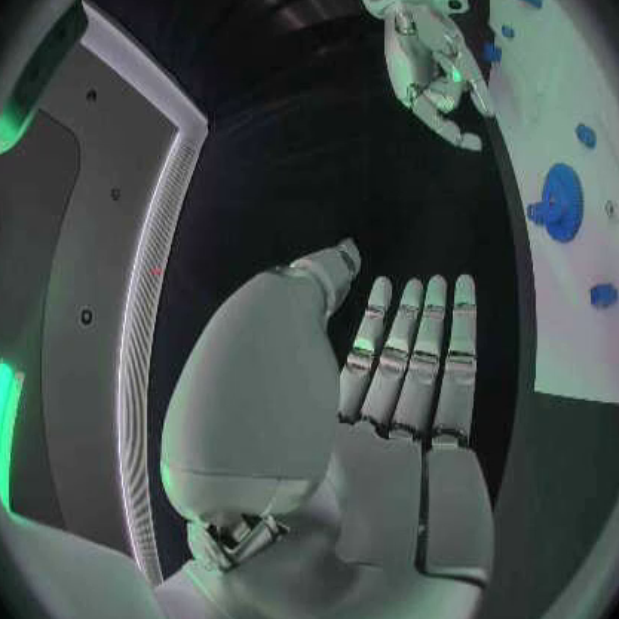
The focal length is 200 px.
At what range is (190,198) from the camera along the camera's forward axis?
1.169m

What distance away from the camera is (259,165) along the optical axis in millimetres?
896

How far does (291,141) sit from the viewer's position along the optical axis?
2.711 ft

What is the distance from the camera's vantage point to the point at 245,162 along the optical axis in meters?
0.957

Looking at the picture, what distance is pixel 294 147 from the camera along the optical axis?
0.809 meters

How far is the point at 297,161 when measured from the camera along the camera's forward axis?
783 millimetres

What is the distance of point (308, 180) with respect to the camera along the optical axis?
0.735 meters
